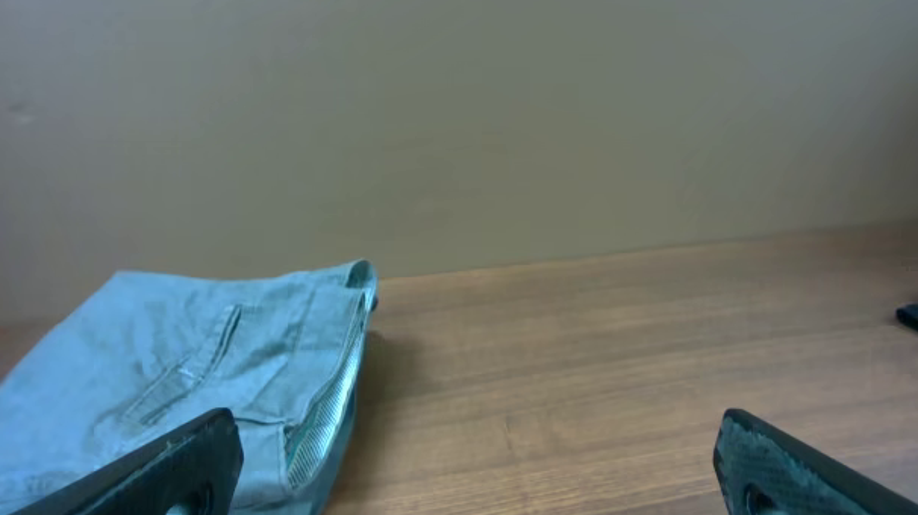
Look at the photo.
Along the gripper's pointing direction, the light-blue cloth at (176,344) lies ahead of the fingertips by 24.4 centimetres.
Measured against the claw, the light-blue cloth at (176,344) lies left.
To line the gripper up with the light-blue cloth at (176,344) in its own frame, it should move 24.1 centimetres to the left and 15.6 centimetres down.
